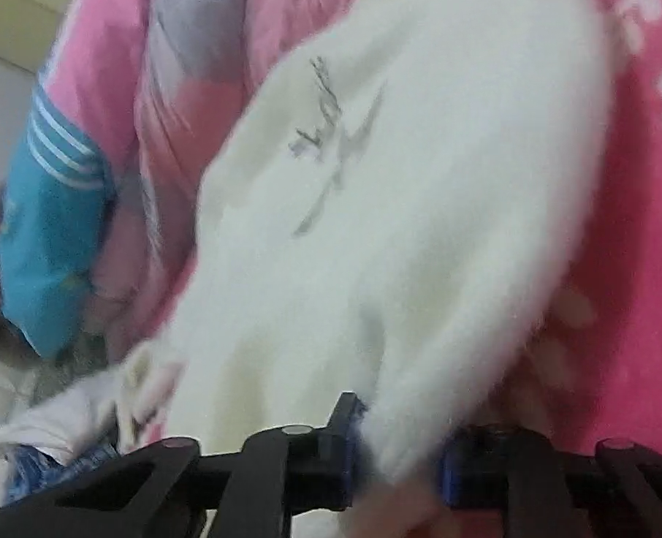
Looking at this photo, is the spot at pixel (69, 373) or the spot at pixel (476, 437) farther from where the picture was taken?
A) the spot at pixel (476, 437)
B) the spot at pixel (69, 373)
B)
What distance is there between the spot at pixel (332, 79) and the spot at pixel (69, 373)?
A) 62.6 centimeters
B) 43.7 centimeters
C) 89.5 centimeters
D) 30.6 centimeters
C)
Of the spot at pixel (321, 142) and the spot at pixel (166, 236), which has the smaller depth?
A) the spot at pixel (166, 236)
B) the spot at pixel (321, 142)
B)
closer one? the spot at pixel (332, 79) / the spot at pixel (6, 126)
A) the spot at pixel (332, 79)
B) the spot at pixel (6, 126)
A)
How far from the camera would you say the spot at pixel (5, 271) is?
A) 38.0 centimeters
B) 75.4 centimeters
B)
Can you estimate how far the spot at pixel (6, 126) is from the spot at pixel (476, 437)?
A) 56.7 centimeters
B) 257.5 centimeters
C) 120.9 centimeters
B)
